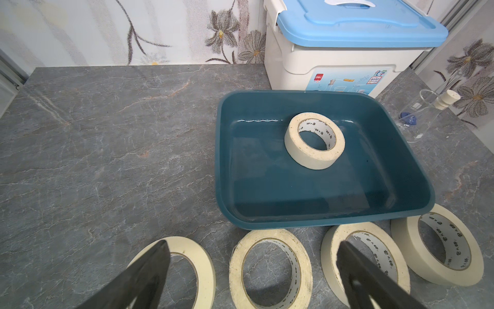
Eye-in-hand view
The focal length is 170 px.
1. Sideways move to line up with the light-blue handled lid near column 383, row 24, please. Measure in inches. Use a full sentence.
The left-right offset of the light-blue handled lid with respect to the end effector is 9.6 inches right.
2. What lateral correction lines the TCP up with the storage box near column 340, row 45 in inches? Use a full sentence.
The lateral move that lines the hand up with the storage box near column 340, row 45 is 5.8 inches right.
3. How far do you have to raise or lower the gripper, in its own frame, to point straight at the light-blue handled lid in inches? Use a full sentence.
Aligning the fingers with the light-blue handled lid, as seen in the wrist camera, takes a vertical move of 5.6 inches up.
4. Which way, and how far, should the hand shift sideways to be centered on the tray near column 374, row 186 in inches? Use a full sentence.
The sideways correction needed to align the end effector with the tray is 9.8 inches right.
5. How far in front of the end effector tip, along its axis, is the light-blue handled lid in inches? Use a full sentence.
Depth-wise, along the approach, the light-blue handled lid lies in front of the fingers by 12.6 inches.
6. With 6.2 inches more along my pointing direction, would I still be short of the tray?
yes
